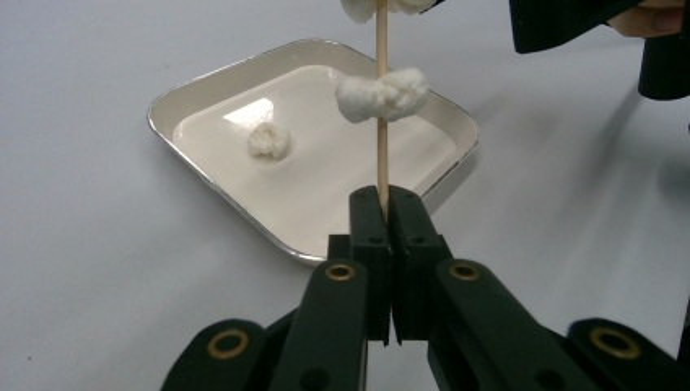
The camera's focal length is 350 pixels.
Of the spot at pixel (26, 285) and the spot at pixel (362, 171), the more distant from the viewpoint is the spot at pixel (362, 171).
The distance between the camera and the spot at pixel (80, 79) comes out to 230 mm.
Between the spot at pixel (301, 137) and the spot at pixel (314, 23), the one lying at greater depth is the spot at pixel (314, 23).
